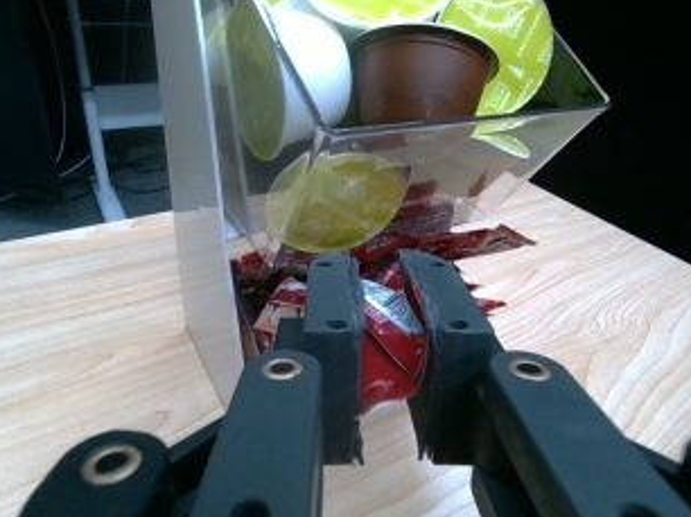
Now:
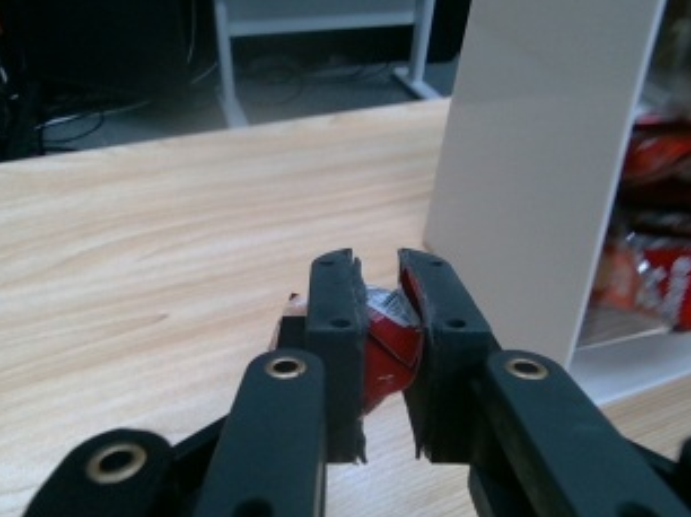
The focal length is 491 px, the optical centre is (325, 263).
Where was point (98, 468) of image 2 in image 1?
on the gripper
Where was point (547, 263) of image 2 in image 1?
[228, 341]
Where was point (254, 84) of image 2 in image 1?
[130, 173]
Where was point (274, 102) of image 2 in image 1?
[150, 190]
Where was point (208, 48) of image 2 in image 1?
[80, 141]
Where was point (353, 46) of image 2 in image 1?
hidden
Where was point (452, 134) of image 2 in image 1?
[181, 243]
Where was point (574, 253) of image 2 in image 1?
[233, 334]
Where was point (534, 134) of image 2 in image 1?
[205, 248]
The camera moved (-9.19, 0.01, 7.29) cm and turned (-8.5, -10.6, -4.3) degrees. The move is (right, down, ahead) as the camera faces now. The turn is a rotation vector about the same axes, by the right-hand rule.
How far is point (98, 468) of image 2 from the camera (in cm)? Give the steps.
Same point in image 1: it moves with the camera, so can't triangulate
Depth ≈ 5.5 cm
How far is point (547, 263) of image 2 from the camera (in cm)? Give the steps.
Same point in image 1: (228, 341)
Lens distortion: small
Without the rotation = (228, 341) rotated by (8.5, 10.6, 4.3) degrees = (318, 263)
Disparity in x = 318 − 547 = -229 px
Pixels from centre = 318 − 325 = -7 px
Depth = (focal length × move right − pixels from centre × move ahead) / disparity = (491 × (-9.19) − (-7) × 7.29) / (-229) = (-4512.29 − (-51.03)) / (-229) = -4461.26 / (-229) = 19.5 cm
